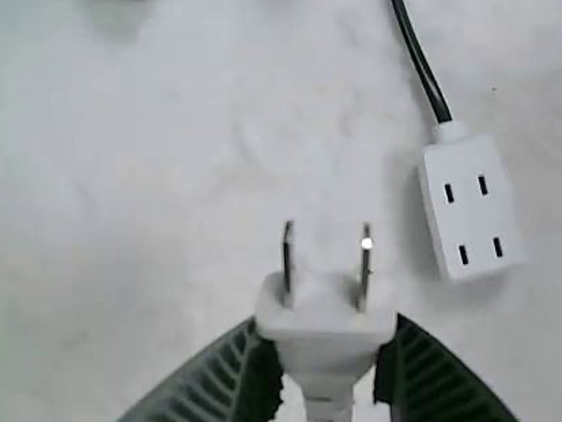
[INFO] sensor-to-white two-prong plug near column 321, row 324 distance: 4.6 in.
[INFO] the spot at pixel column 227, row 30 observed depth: 10.0 in.
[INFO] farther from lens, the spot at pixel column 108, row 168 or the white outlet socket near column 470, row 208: The spot at pixel column 108, row 168.
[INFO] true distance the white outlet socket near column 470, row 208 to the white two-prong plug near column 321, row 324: 4.7 in.
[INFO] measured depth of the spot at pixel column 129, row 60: 10.3 in.
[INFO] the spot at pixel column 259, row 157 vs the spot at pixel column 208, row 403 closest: The spot at pixel column 208, row 403.
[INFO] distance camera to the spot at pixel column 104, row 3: 10.4 in.
